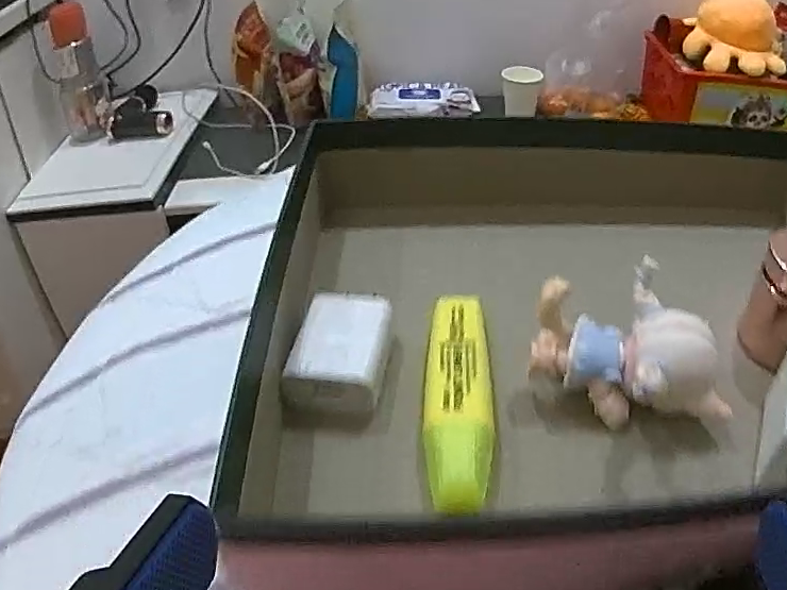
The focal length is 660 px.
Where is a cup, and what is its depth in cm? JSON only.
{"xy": [521, 90], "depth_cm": 112.2}
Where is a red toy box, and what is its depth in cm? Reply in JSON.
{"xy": [742, 90], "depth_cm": 101.4}
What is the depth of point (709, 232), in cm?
36.4
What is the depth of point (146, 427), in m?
0.249
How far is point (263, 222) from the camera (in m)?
0.359
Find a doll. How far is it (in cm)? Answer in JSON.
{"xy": [631, 356], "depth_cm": 25.0}
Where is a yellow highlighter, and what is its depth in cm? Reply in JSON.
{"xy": [461, 404], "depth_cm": 24.6}
